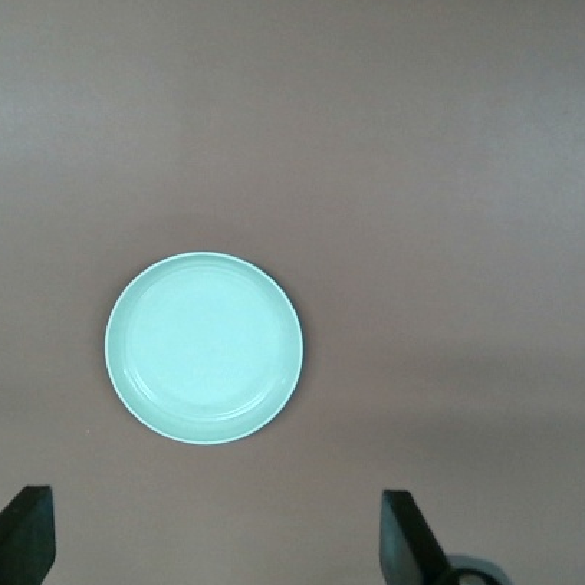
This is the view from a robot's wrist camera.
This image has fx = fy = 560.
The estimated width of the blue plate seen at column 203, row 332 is 0.199 m.
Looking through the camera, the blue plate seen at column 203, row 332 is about 0.577 m away.
